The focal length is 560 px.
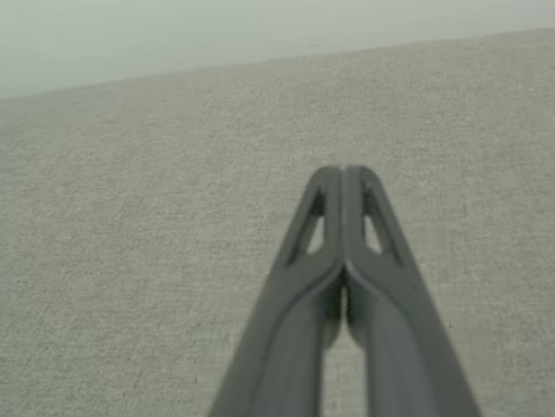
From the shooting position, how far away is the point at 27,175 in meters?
0.42

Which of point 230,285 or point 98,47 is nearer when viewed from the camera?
point 230,285

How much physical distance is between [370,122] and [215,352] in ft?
0.62

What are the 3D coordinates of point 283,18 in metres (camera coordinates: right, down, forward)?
(0.007, -0.228, 0.651)

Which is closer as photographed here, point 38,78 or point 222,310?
point 222,310

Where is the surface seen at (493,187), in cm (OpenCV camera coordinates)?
(11.8, -1.1, 29.4)

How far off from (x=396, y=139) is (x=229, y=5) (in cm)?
38.9

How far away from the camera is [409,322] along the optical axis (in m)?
0.07

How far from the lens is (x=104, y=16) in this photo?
692 millimetres

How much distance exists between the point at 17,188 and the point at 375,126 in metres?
0.26

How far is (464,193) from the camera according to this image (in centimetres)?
29.6

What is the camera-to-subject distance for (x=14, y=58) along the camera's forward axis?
0.76 meters

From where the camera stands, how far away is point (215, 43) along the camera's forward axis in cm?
68.8

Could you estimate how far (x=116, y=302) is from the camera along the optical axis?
301 mm

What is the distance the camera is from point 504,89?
1.195 ft

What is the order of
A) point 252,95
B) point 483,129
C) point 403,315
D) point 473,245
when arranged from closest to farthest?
point 403,315 → point 473,245 → point 483,129 → point 252,95

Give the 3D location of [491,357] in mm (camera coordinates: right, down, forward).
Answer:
(88, 61, 226)

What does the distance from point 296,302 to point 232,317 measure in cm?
20.2

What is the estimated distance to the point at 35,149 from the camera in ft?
1.50

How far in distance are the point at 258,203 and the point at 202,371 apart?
107 mm

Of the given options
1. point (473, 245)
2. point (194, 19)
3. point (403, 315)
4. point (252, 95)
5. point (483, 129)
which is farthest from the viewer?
point (194, 19)

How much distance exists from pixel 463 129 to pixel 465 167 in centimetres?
4.0
